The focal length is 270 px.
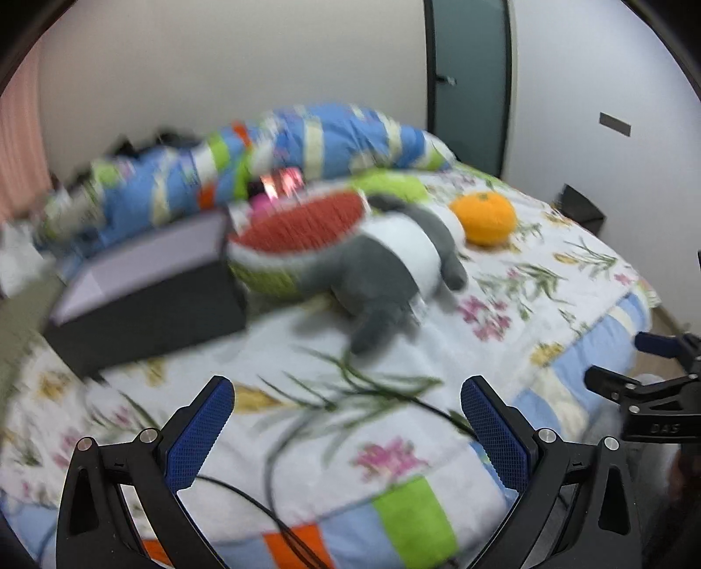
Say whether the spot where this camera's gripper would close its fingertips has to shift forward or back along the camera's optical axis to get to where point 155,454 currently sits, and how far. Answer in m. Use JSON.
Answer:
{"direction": "back", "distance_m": 0.069}

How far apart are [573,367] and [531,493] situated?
1.030 ft

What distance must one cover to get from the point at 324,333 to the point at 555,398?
286 mm

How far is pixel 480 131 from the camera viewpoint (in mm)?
1519

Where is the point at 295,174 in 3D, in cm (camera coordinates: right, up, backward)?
(-14.5, 34.1, -67.8)

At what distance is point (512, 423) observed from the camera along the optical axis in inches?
2.79

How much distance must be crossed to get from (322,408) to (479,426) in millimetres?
185

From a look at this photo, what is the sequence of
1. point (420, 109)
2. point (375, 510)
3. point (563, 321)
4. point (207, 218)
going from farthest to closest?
1. point (420, 109)
2. point (207, 218)
3. point (563, 321)
4. point (375, 510)

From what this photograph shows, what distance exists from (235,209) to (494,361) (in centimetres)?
67.6

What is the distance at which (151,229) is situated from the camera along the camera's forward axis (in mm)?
571

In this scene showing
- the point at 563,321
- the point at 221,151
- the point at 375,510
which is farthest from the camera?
the point at 221,151

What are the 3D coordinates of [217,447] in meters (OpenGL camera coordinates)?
(-0.127, -0.145, -0.210)

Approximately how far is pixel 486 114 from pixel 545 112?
50.8 cm

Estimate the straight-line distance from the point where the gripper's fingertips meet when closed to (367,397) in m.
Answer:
0.139

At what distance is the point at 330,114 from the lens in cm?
100.9

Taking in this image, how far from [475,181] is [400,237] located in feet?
2.023

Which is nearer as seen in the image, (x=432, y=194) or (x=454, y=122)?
(x=432, y=194)

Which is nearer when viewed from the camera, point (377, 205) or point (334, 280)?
point (334, 280)

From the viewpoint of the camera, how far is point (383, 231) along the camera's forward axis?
0.967 feet

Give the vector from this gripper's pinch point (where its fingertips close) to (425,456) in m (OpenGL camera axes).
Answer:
(0.067, -0.103, -0.070)

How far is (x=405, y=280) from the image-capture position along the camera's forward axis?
0.916ft

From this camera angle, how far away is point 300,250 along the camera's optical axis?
11.99 inches

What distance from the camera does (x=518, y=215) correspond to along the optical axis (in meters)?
0.541

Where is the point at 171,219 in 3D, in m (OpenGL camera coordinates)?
(-0.500, 0.222, -0.622)

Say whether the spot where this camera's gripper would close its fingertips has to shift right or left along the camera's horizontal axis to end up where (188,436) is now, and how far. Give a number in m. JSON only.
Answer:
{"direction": "left", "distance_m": 0.059}

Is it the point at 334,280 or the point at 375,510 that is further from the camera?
the point at 334,280

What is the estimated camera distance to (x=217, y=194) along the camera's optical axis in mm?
641
